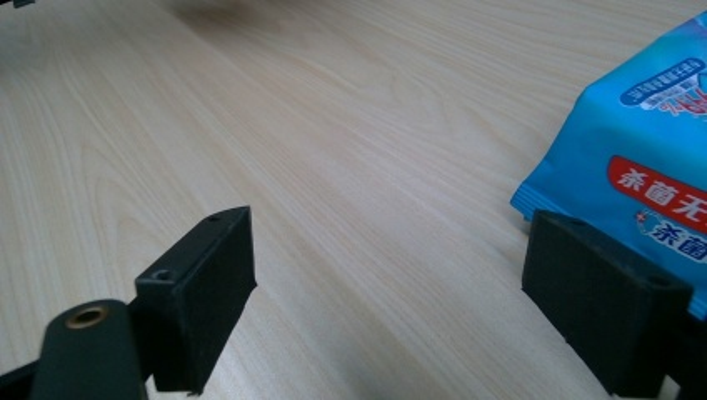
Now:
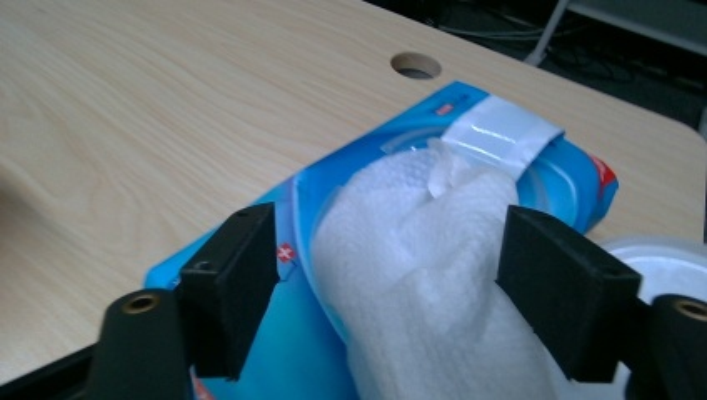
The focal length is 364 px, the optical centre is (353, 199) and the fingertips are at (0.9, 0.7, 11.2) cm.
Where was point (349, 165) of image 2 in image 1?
out of view
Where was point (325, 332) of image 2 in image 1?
out of view
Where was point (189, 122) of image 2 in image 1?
[459, 27]
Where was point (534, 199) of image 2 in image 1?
out of view
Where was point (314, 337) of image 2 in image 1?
out of view
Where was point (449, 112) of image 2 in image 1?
out of view
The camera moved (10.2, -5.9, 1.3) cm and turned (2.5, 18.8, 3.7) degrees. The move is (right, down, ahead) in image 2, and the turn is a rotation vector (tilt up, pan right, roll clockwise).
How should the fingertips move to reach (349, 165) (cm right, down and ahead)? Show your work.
In image 1: out of view, so can't triangulate
Depth by eye ≈ 16.8 cm
Right of the camera = (x − centre x) × depth ÷ focal length = (349 − 353) × 16.8 ÷ 364 = -0.2 cm
Down from the camera = (y − centre y) × depth ÷ focal length = (165 − 199) × 16.8 ÷ 364 = -1.6 cm
Offset = (right, down, depth) − fingertips = (-0.2, -1.6, 16.8) − (0.9, 0.7, 11.2) = (-1.1, -2.3, 5.6) cm
If I closed now, would that point be between the fingertips? no
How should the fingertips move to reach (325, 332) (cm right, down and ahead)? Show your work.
In image 1: out of view, so can't triangulate
Depth by eye ≈ 12.2 cm
Right of the camera = (x − centre x) × depth ÷ focal length = (325 − 353) × 12.2 ÷ 364 = -0.9 cm
Down from the camera = (y − centre y) × depth ÷ focal length = (332 − 199) × 12.2 ÷ 364 = 4.5 cm
Offset = (right, down, depth) − fingertips = (-0.9, 4.5, 12.2) − (0.9, 0.7, 11.2) = (-1.8, 3.8, 1.0) cm
If I closed now, would that point be between the fingertips? no
